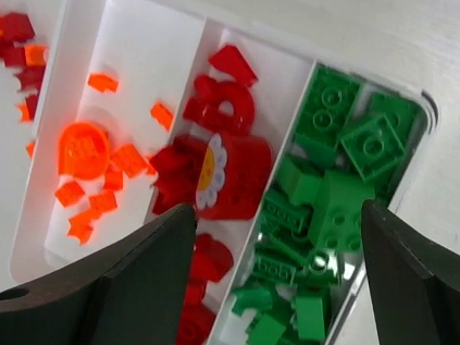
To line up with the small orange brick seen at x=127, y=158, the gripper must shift left.
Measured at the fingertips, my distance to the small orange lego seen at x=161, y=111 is 21.1cm.
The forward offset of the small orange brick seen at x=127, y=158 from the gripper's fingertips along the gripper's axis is 13.3cm.
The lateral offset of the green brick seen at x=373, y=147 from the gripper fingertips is 5.6cm to the right.
